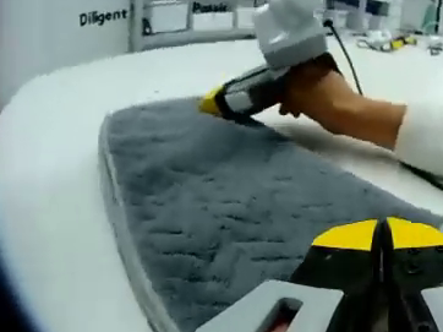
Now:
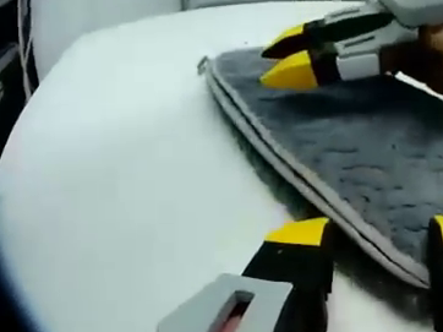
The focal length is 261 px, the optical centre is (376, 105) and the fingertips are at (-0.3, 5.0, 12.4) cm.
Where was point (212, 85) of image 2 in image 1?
[101, 145]
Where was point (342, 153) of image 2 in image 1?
[169, 235]
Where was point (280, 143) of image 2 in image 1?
[126, 219]
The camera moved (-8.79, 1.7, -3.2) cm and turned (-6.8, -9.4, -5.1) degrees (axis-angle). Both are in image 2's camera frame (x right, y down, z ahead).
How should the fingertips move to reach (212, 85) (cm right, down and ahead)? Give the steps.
Same point in image 1: (101, 145)
Lens distortion: too large to triangulate
Depth by eye ~ 23.4 cm
Right of the camera ~ -17.3 cm
Down from the camera ~ -2.1 cm
Offset = (right, down, depth) - fingertips = (-17.3, -2.1, 23.4) - (-0.3, 5.0, 12.4) = (-17.0, -7.1, 11.0) cm
Between the fingers? no
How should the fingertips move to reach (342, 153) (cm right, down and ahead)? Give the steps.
Same point in image 1: (169, 235)
Lens distortion: too large to triangulate
Depth by eye ~ 16.2 cm
Right of the camera = (x - centre x) * depth / focal length = (342 - 376) * 16.2 / 261 = -2.1 cm
Down from the camera = (y - centre y) * depth / focal length = (153 - 105) * 16.2 / 261 = 3.0 cm
Offset = (right, down, depth) - fingertips = (-2.1, 3.0, 16.2) - (-0.3, 5.0, 12.4) = (-1.8, -2.0, 3.8) cm
Between the fingers? no
